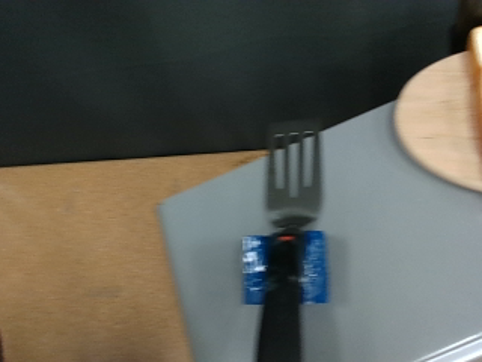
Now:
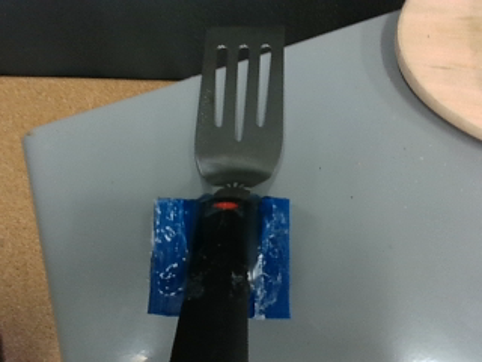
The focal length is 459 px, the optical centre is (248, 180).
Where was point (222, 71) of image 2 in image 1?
[279, 152]
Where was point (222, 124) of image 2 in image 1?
[283, 187]
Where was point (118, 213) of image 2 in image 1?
[219, 249]
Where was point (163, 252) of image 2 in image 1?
[251, 266]
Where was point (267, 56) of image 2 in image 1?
[308, 139]
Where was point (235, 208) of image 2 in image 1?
[291, 239]
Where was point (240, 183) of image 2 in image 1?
[295, 224]
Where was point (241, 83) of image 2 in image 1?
[293, 159]
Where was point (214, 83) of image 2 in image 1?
[274, 161]
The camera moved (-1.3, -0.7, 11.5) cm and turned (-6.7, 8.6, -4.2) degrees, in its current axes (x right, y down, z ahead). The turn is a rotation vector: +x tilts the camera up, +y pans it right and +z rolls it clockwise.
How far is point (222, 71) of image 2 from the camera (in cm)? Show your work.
In image 1: (279, 152)
Lens distortion: small
Corrected for the turn = (279, 152) rotated by (6.7, -8.6, 4.2) degrees = (214, 97)
Disparity in y = 97 - 71 = 26 px
Pixels from centre = 97 - 180 = -83 px
Depth = (focal length * move down - pixels from centre * move ahead) / disparity = (459 * (-0.7) - (-83) * 11.5) / 26 = (-321.3 - (-954.5)) / 26 = 633.2 / 26 = 24.4 cm
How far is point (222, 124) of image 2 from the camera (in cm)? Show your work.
In image 1: (283, 187)
Lens distortion: small
Corrected for the turn = (283, 187) rotated by (6.7, -8.6, 4.2) degrees = (215, 133)
Disparity in y = 133 - 124 = 9 px, too small to triangulate
Depth: about 22.6 cm
